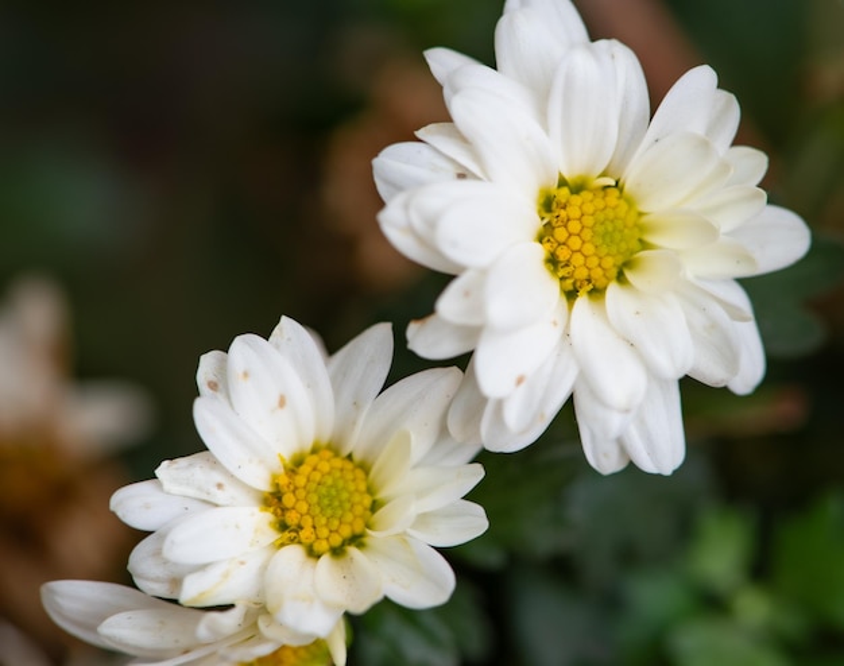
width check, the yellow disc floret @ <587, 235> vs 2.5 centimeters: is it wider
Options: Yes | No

No

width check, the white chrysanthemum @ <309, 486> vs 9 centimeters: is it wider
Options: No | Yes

No

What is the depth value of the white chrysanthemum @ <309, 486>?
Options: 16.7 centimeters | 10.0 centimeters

16.7 centimeters

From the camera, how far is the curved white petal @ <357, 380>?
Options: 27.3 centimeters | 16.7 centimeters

16.7 centimeters

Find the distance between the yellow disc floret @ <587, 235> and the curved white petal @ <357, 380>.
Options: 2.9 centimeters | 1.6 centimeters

2.9 centimeters

